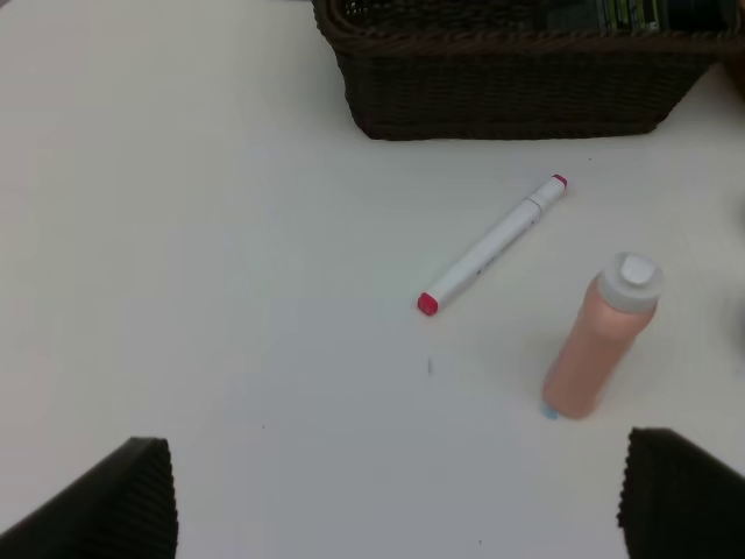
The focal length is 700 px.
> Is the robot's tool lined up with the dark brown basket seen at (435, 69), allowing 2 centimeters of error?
No
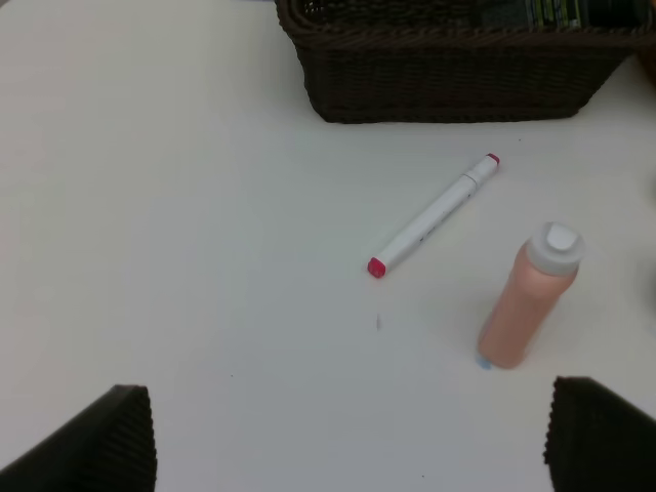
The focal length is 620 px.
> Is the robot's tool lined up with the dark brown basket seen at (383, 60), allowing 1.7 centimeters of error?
No
